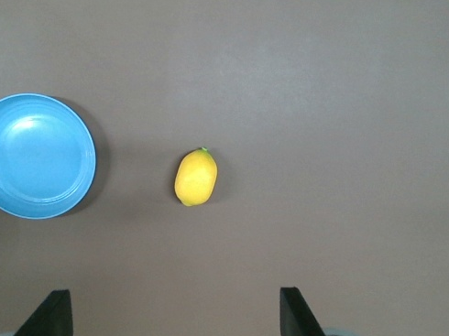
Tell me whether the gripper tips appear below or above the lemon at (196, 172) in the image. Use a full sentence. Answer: The gripper tips appear below the lemon at (196, 172) in the image.
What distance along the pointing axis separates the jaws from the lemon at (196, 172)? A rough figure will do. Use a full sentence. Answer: Depth-wise, along the approach, the lemon at (196, 172) lies in front of the fingers by 37 centimeters.
